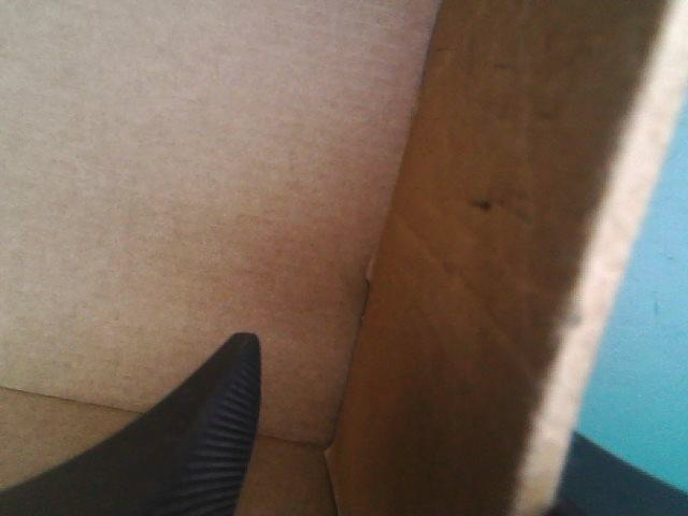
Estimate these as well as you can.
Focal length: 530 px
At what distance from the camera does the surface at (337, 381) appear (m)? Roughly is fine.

0.15 m.

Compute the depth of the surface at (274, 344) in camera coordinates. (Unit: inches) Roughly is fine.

6 in.

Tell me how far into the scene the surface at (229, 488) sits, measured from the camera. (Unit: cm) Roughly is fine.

10 cm.

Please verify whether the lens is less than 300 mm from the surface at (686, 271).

Yep.

